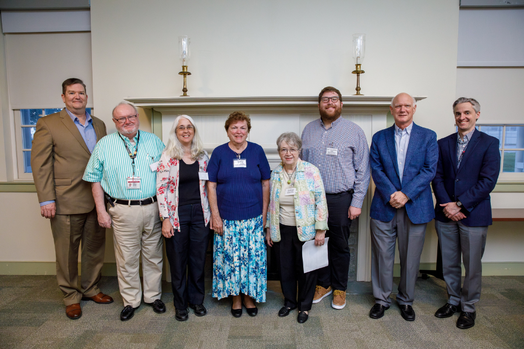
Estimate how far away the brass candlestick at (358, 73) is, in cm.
269.5
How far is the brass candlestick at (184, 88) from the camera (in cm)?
270.5
